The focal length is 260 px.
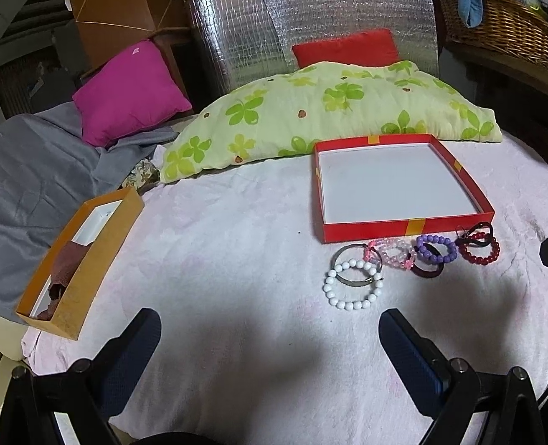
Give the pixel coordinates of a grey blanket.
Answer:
(13, 184)

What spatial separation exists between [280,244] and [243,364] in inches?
6.87

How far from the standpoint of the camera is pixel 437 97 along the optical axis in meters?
0.471

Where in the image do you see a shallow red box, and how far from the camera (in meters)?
(405, 231), 0.314 meters

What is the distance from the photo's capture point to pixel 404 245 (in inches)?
11.96

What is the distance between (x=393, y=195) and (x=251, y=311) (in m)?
0.281

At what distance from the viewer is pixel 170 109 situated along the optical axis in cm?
74.5

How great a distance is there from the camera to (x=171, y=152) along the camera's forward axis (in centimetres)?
61.1

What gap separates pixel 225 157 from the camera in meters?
0.570

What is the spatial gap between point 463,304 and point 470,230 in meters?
0.122

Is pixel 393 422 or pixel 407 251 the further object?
pixel 407 251

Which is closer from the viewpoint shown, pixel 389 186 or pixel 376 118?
pixel 389 186

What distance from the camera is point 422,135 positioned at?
1.549 feet

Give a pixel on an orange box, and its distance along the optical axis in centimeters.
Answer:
(78, 259), 38.3 centimeters

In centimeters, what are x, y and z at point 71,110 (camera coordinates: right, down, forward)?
(-79.8, -46.5, 71.0)

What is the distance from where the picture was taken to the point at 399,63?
2.204 ft

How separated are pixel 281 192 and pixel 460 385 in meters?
0.427

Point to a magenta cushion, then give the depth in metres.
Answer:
[128, 90], 0.677 metres

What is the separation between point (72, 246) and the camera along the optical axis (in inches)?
16.66

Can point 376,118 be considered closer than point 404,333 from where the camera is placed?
No

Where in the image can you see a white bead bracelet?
(353,284)

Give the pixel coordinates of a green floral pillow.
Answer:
[330,107]

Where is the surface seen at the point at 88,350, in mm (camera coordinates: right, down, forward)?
(-295, 199, 290)
